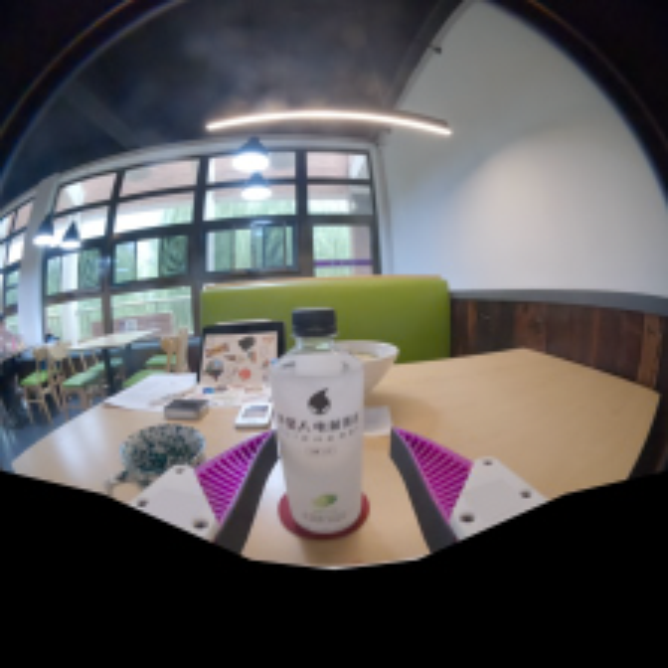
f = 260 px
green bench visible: yes
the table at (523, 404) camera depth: 38.2 cm
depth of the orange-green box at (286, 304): orange-green box not visible
